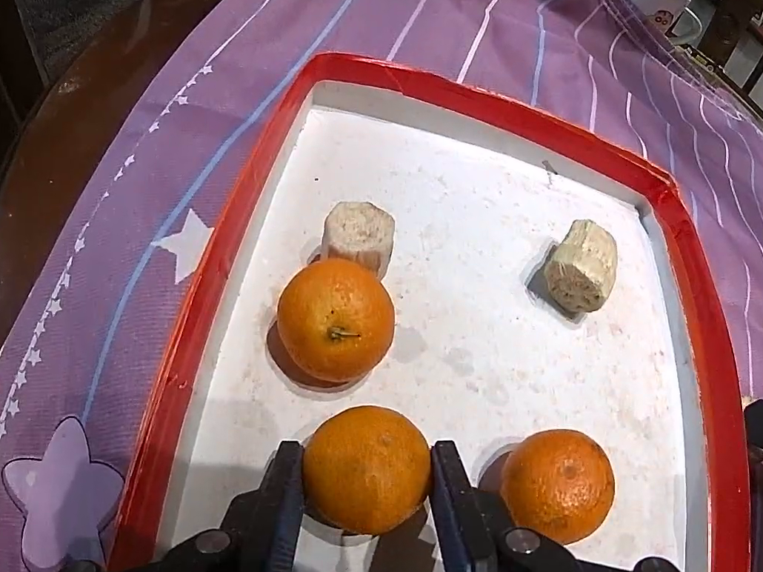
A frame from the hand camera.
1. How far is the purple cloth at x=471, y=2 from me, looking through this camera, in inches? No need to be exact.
10 inches
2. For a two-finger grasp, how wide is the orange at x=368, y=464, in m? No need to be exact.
0.03 meters
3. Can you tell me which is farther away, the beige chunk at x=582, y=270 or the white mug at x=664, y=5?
the white mug
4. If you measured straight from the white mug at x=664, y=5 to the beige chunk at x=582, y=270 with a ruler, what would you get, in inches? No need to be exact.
16 inches
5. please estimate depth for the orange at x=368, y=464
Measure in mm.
104 millimeters
